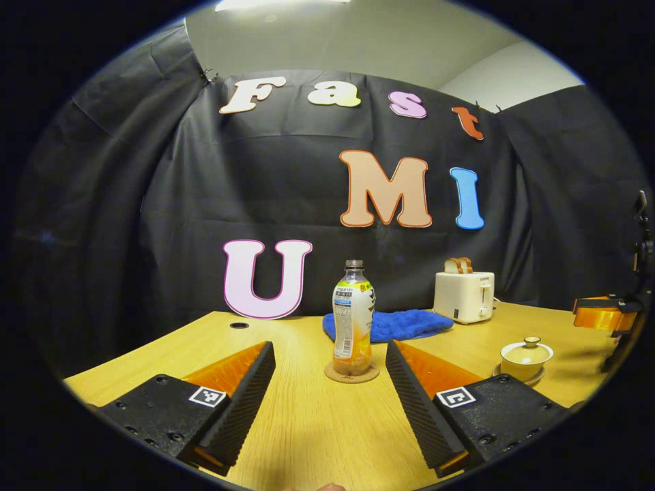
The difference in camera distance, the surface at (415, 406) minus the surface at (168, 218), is -52.4 cm.
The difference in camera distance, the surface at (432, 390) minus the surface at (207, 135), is -59.3 cm.
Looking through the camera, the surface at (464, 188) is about 74.4 cm away.
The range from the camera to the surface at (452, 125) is 77.5 cm.
